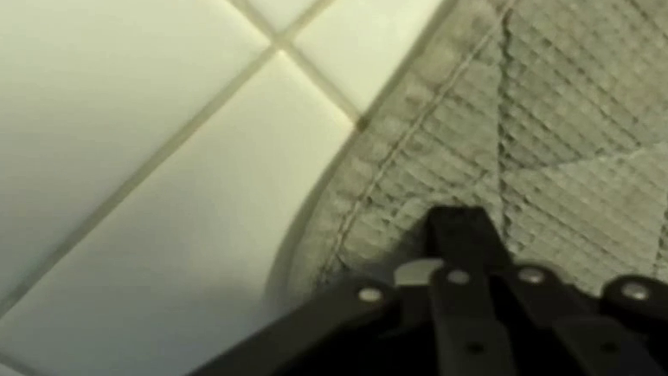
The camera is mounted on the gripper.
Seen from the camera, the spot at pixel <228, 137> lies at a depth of 14.7 centimetres.
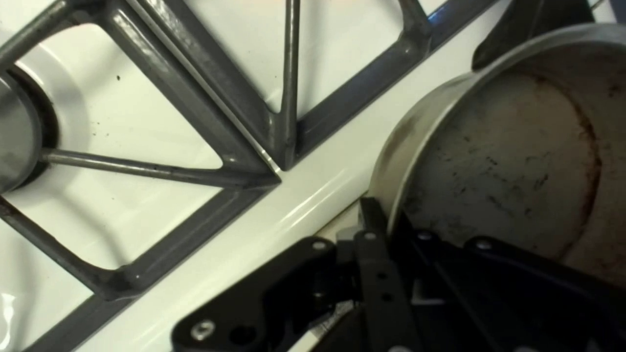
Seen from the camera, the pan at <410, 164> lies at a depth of 13.4 centimetres.
